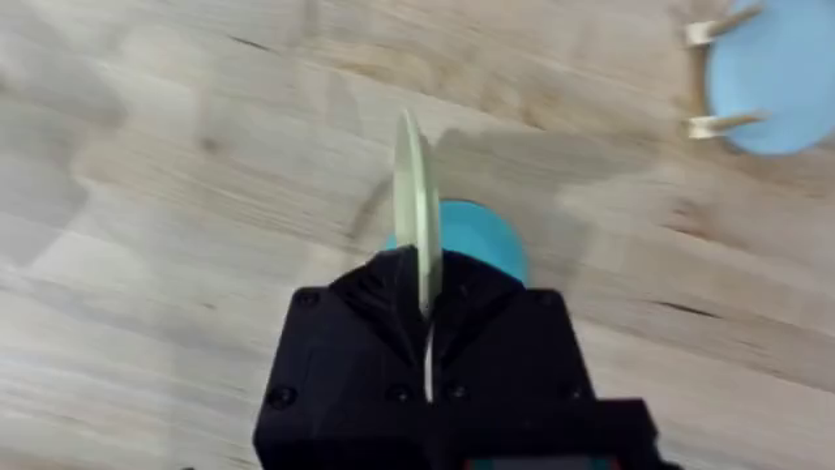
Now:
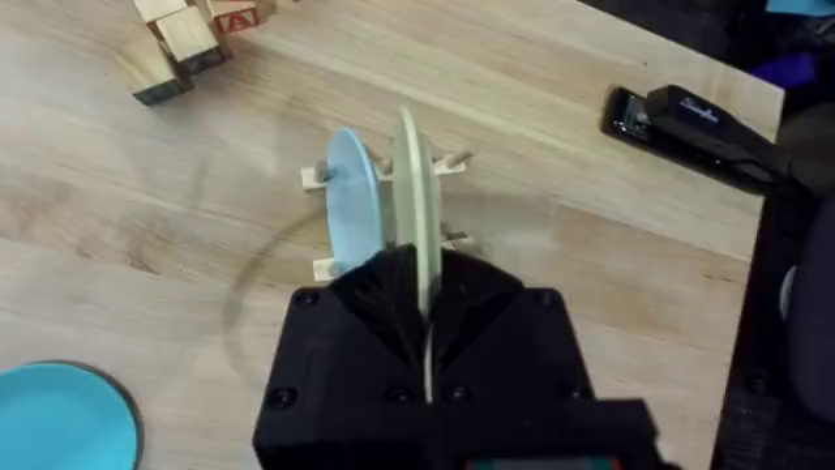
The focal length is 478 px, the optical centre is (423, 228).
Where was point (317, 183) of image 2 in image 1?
[703, 39]
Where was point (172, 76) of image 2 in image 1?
out of view
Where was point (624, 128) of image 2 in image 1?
out of view
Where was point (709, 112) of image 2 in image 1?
out of view
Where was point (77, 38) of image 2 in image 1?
out of view
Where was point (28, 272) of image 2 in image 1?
[441, 124]
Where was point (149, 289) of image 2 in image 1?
[535, 143]
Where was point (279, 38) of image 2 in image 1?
out of view
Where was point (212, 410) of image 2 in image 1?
[582, 255]
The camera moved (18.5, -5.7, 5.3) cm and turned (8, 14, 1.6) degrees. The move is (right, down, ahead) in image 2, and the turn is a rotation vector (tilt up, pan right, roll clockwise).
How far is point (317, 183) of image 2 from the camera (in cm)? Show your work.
Same point in image 1: (703, 39)
Lens distortion: small
Without the rotation = (703, 39) rotated by (-8, -14, -1.6) degrees = (552, 122)
Disparity in x = 552 − 317 = 235 px
Pixels from centre = 552 − 423 = 129 px
Depth = (focal length × move right − pixels from centre × move ahead) / disparity = (478 × 18.5 − 129 × 5.3) / 235 = (8843 − 683.7) / 235 = 8159.3 / 235 = 34.7 cm
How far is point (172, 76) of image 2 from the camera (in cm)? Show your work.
Same point in image 1: out of view, so can't triangulate
Estimated depth ≈ 31.5 cm
